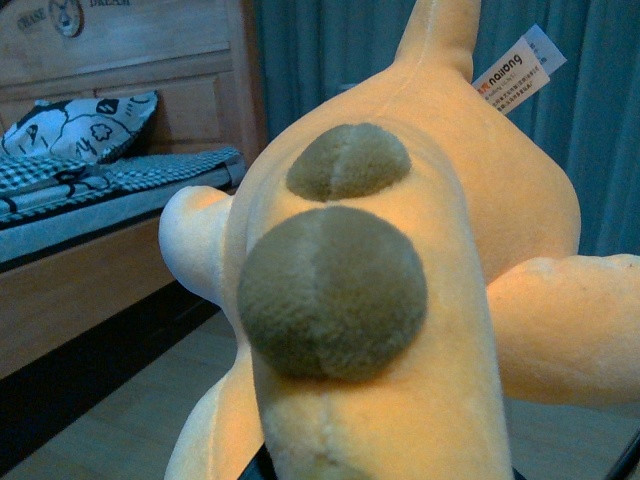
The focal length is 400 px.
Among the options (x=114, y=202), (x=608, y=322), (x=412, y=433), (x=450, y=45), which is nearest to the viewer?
(x=412, y=433)

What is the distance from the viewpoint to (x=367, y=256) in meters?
0.07

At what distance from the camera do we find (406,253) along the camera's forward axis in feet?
0.24

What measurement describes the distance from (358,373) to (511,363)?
5.9cm

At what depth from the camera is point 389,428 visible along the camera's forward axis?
0.07 metres

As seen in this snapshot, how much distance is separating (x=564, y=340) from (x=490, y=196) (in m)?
0.04

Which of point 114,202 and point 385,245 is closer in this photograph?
point 385,245

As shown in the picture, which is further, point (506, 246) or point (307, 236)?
point (506, 246)

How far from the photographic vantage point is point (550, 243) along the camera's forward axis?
123 millimetres

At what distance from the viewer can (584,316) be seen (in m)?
0.10

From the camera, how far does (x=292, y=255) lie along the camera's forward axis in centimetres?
7.0

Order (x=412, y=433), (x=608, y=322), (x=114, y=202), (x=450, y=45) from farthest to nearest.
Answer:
(x=114, y=202) → (x=450, y=45) → (x=608, y=322) → (x=412, y=433)

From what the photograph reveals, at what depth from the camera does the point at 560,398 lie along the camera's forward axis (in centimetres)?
10.4

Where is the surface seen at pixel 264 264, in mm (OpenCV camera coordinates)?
(-10, 4, 72)

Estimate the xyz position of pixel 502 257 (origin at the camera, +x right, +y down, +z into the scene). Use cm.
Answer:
(5.3, 0.4, 11.4)

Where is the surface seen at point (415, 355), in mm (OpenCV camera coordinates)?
(17, 20, 72)

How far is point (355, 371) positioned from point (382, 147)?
1.62 inches

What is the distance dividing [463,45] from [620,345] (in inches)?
4.80

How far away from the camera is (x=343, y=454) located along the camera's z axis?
6.2 centimetres

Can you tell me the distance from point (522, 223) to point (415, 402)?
75mm

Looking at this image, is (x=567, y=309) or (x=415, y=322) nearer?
(x=415, y=322)

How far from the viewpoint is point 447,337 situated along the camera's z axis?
0.07 m
